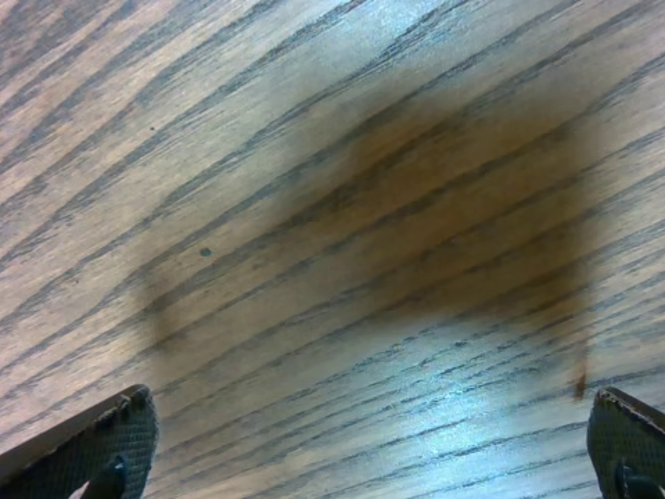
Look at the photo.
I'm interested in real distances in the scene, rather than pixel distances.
Query: Next, the distance between point (329,247) and point (29,376).
Result: Approximately 8.8 centimeters
Query: Tell me how far into the scene point (500,40) sits, measured from the camera.
Result: Approximately 8.1 centimeters
Query: Does the camera see point (640,426) at a greater distance than point (10,185)? True or false?
Result: False
Query: How do point (572,233) and point (29,376) compare, which is closer to the camera?
Result: Point (572,233)
Query: Kindly provide the distance between point (500,40) and point (640,426).
Result: Approximately 7.3 centimeters
Query: Report the depth value at point (125,399).
Result: Approximately 8.8 centimeters
Query: Camera-to-point (329,247) range?
Result: Approximately 9.9 centimeters
Query: What's the length of the vector from point (125,399) to point (572,233)?
Result: Approximately 9.4 centimeters
